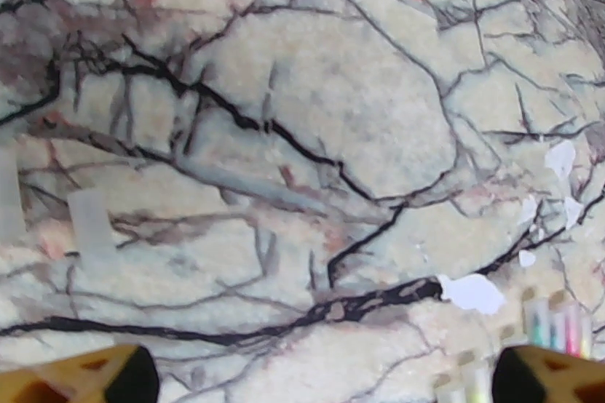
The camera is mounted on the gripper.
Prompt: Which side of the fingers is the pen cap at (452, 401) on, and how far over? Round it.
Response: Estimate: 7 centimeters right.

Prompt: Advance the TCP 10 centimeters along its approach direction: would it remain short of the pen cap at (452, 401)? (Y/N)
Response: N

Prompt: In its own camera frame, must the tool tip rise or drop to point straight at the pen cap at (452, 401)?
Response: Move down in the image.

